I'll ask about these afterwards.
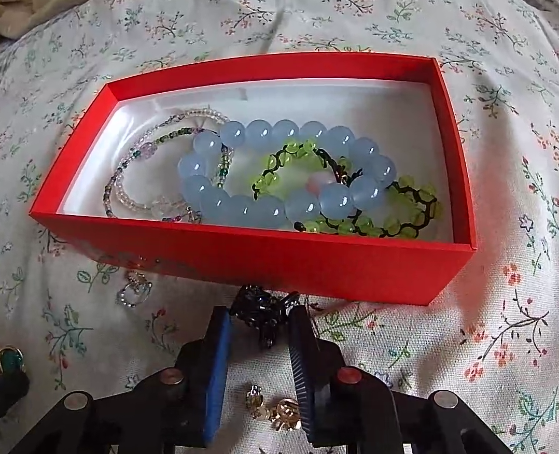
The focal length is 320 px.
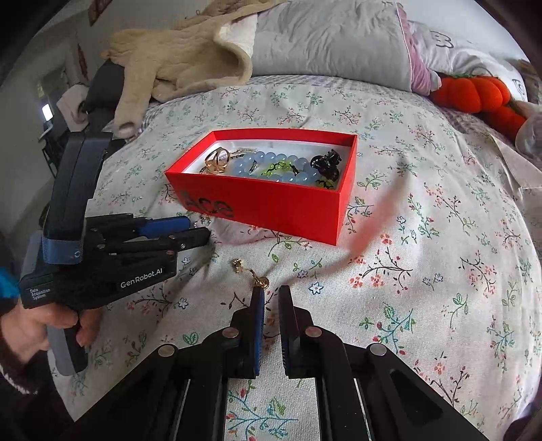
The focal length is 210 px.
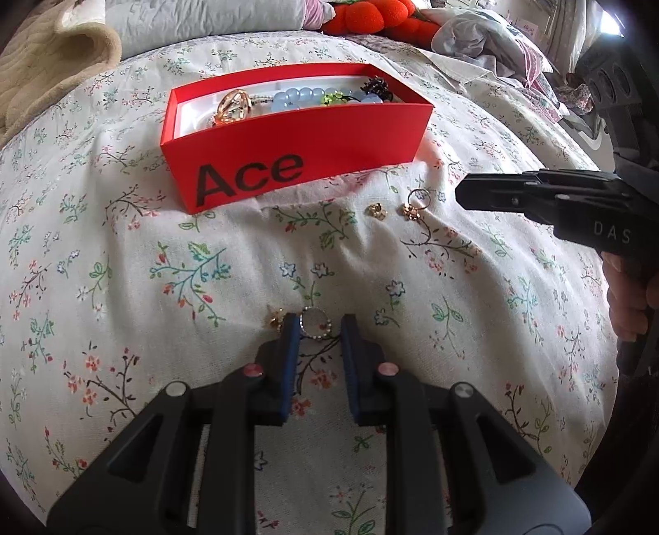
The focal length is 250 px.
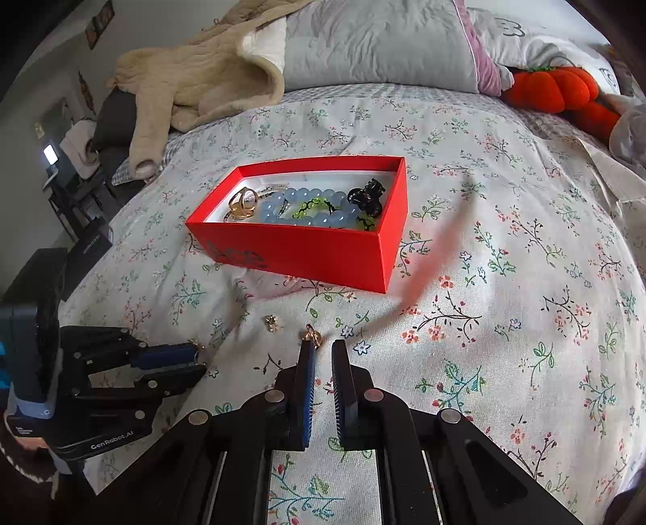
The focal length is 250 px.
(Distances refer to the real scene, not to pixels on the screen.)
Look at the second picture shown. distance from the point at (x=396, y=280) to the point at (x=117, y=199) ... 392 mm.
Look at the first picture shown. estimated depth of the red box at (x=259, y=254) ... 101 mm.
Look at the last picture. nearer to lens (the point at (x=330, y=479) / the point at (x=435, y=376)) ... The point at (x=330, y=479).
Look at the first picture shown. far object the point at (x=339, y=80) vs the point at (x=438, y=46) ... The point at (x=438, y=46).
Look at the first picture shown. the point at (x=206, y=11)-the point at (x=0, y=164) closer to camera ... The point at (x=0, y=164).
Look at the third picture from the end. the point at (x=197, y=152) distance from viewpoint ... 226 mm.
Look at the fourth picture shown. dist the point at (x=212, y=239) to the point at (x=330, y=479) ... 203 mm.
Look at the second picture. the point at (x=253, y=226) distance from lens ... 200 mm.
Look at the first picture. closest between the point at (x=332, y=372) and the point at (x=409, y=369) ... The point at (x=332, y=372).
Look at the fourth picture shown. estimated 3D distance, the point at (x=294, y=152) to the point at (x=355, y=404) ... 416 mm.
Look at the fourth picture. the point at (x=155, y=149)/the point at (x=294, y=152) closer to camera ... The point at (x=294, y=152).
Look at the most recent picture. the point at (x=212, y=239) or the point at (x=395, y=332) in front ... The point at (x=395, y=332).
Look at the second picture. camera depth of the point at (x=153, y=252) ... 129 mm.
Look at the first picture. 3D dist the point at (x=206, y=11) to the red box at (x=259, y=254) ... 340 mm.
